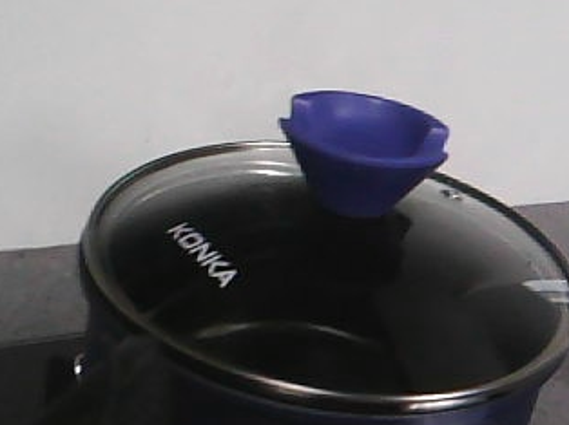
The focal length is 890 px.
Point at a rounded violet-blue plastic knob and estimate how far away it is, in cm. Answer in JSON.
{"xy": [381, 132], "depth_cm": 30.9}
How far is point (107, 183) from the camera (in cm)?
54.3
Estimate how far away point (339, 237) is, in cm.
29.4
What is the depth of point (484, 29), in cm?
63.8
